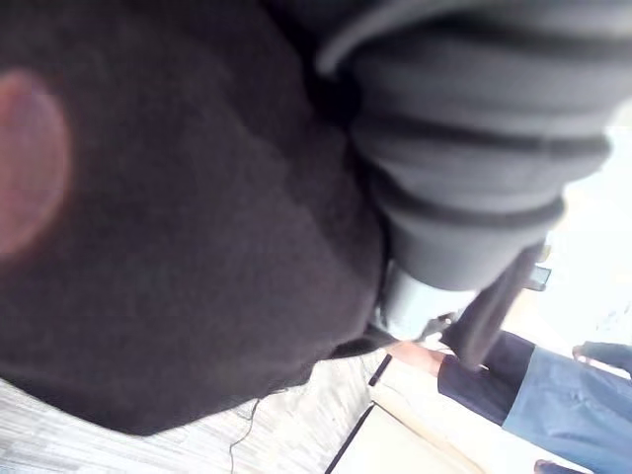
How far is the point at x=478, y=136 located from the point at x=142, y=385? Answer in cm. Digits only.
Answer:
8
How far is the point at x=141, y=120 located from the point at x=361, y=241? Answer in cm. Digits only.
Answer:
5
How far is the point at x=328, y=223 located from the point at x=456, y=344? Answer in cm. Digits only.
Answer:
8
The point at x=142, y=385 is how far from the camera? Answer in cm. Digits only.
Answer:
6
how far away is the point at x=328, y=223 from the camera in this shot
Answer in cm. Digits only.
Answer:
6
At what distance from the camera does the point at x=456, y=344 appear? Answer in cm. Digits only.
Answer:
11
